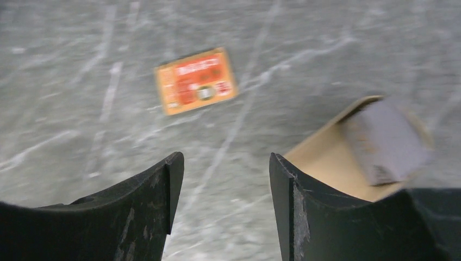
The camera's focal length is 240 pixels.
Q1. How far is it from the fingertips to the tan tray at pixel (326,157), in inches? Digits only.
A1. 8.2

